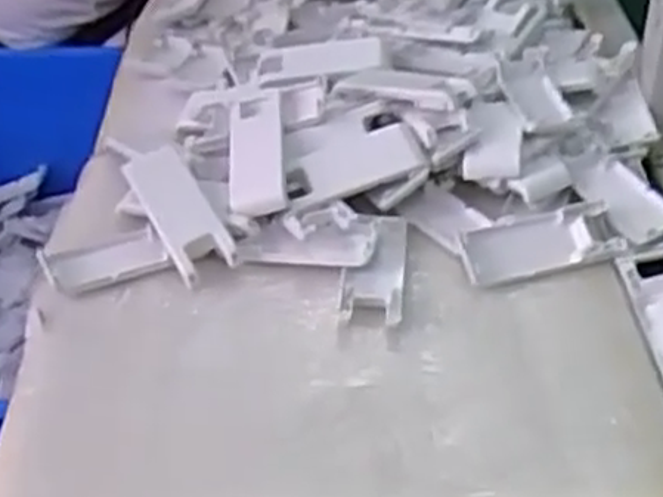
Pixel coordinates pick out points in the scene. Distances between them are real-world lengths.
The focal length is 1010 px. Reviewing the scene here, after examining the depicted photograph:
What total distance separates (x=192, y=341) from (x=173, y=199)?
4.08 inches

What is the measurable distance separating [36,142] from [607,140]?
59.7cm

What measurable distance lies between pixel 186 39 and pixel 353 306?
38.2 centimetres

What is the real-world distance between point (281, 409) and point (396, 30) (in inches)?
15.66

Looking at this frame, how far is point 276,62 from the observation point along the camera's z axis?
2.517ft

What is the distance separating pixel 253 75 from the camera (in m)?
0.773

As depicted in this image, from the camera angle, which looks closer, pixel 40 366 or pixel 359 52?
pixel 40 366

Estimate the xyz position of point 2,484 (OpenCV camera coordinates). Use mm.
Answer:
(-166, 119, 512)

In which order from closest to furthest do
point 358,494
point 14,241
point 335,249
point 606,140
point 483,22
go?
1. point 358,494
2. point 335,249
3. point 606,140
4. point 483,22
5. point 14,241

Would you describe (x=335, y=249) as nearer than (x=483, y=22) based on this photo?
Yes

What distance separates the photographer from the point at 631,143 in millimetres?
707

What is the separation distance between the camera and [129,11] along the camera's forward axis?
1.103 metres

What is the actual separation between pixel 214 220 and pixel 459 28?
29.9cm

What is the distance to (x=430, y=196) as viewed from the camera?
0.692m

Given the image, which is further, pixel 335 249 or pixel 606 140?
pixel 606 140

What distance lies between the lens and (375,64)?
750mm

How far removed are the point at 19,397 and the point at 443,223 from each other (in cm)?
28.8

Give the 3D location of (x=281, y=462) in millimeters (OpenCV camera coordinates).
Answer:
(-26, 110, 520)

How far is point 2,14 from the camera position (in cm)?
111.3

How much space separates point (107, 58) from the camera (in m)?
1.009

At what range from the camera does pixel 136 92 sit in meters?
0.807

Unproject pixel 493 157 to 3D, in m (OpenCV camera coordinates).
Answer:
(0.109, -0.062, 0.682)

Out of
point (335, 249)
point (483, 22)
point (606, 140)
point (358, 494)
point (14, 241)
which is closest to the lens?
point (358, 494)
